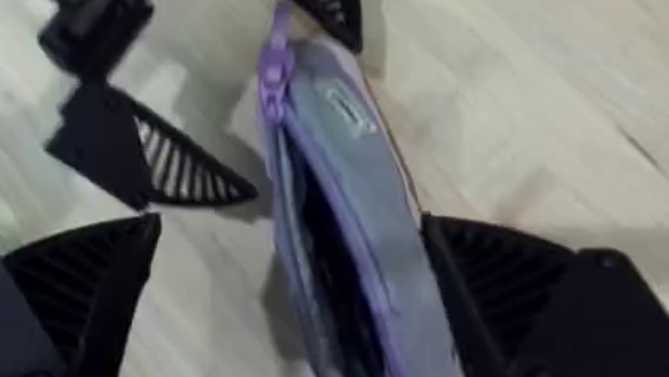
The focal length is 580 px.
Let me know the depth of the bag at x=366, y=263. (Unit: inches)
10.5
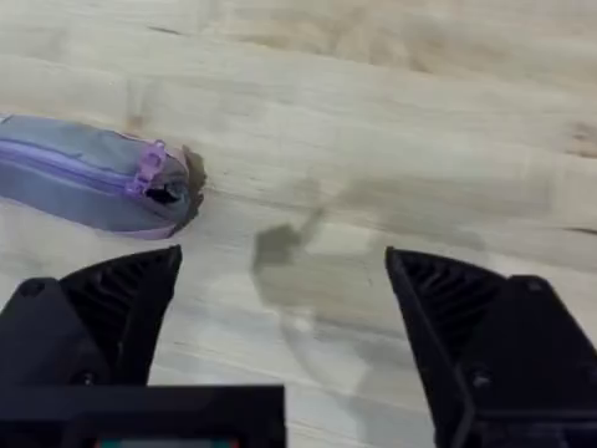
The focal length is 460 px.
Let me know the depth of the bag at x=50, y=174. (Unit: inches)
12.6
